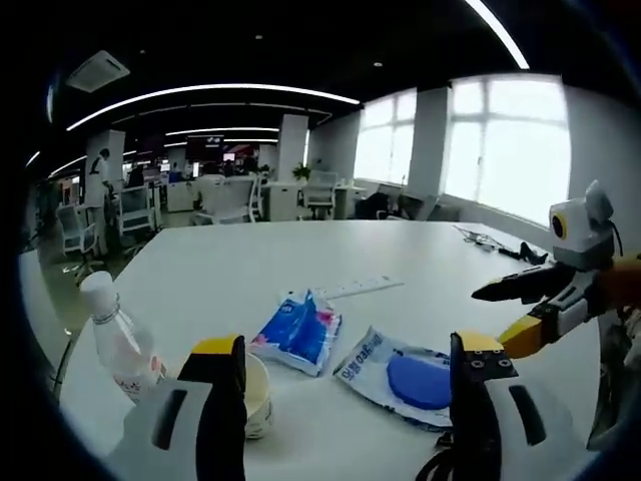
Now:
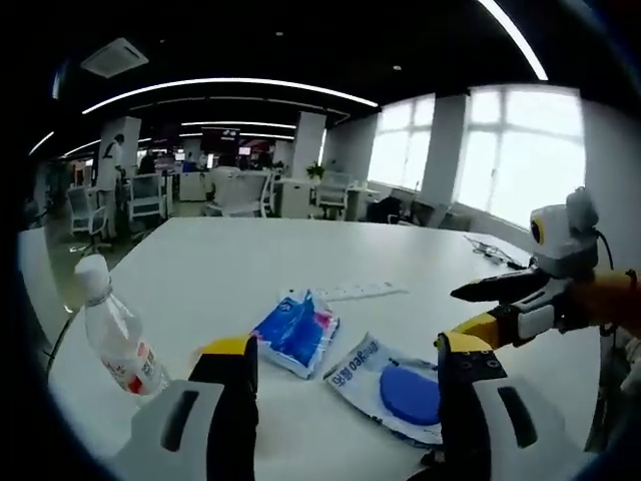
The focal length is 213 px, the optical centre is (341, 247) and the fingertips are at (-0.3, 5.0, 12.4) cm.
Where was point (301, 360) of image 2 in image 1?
[309, 358]
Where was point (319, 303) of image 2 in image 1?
[320, 301]
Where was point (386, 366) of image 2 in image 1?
[391, 356]
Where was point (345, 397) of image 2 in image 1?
[355, 389]
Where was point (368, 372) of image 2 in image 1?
[374, 364]
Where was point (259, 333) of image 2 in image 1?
[265, 336]
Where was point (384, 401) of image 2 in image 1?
[393, 390]
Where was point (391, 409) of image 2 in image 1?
[401, 397]
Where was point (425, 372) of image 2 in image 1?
[430, 359]
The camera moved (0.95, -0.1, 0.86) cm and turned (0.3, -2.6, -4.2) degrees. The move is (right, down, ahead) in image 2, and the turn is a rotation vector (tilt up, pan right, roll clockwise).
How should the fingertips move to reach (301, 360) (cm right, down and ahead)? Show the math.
Match in image 1: (309, 358)
Lens distortion: noticeable, but triangulation still works here
Without the rotation = (309, 358) rotated by (-0.3, 2.6, 4.2) degrees = (311, 356)
Disparity in x = 311 − 301 = 10 px
Pixels from centre = 311 − 341 = -30 px
Depth = (focal length × move right − pixels from centre × move ahead) / disparity = (213 × 0.95 − (-30) × 0.86) / 10 = (202.35 − (-25.8)) / 10 = 228.15 / 10 = 22.8 cm
Right of the camera ≈ -4.8 cm
Down from the camera ≈ 13.7 cm
From the fingertips = (right, down, depth) − fingertips = (-4.8, 13.7, 22.8) − (-0.3, 5.0, 12.4) = (-4.5, 8.7, 10.4) cm
Is that point where the fingertips would close? no
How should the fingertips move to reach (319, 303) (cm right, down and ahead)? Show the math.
Match in image 1: (320, 301)
Lens distortion: small
Without the rotation = (320, 301) rotated by (-0.3, 2.6, 4.2) degrees = (326, 301)
Disparity in x = 326 − 319 = 7 px, too small to triangulate
Depth ≈ 35.6 cm
Right of the camera ≈ -3.6 cm
Down from the camera ≈ 9.6 cm
From the fingertips = (right, down, depth) − fingertips = (-3.6, 9.6, 35.6) − (-0.3, 5.0, 12.4) = (-3.3, 4.6, 23.2) cm
Is that point where the fingertips would close? no
